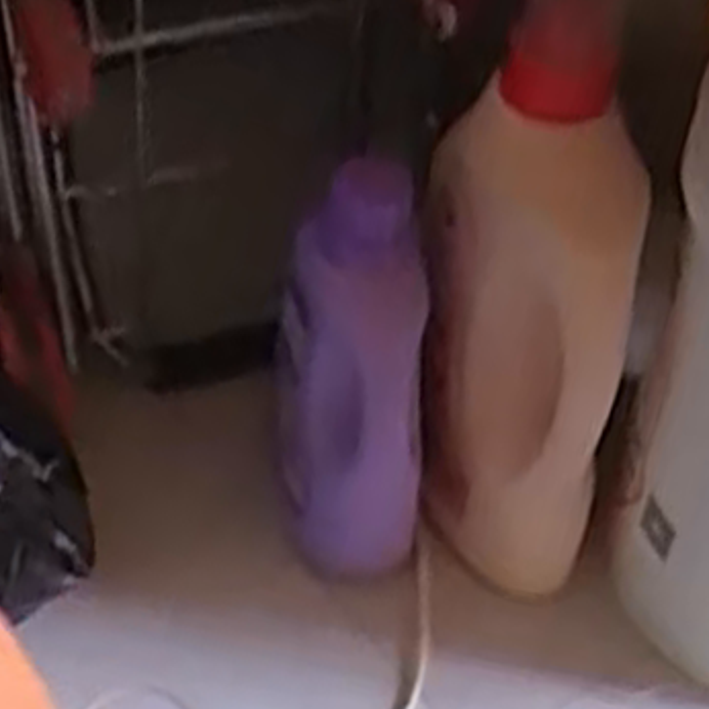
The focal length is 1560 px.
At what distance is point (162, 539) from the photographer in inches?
39.62

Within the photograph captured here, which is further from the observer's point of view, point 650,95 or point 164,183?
point 164,183

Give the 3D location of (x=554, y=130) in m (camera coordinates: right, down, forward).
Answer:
(0.109, -0.121, 0.884)

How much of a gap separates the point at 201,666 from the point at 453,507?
19.8cm

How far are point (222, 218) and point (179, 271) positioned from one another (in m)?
0.05

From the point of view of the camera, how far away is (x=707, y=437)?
2.844ft

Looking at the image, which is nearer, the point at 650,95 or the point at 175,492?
the point at 650,95

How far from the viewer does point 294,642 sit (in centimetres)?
96.4

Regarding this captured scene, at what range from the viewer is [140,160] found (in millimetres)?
990

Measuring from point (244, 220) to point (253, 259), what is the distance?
0.03 metres

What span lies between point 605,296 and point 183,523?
30.9cm

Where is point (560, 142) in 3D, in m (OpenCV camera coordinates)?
(0.112, -0.115, 0.883)

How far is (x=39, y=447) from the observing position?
0.88 meters

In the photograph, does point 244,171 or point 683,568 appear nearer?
point 683,568

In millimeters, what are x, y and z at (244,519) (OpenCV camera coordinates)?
(-71, 107, 1010)

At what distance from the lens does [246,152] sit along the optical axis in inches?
39.98

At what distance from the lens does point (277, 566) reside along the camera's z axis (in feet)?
3.25

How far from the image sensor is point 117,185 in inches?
39.32

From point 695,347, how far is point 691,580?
15.0 cm

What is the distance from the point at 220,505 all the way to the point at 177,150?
0.23m

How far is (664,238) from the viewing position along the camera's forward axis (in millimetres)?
1092
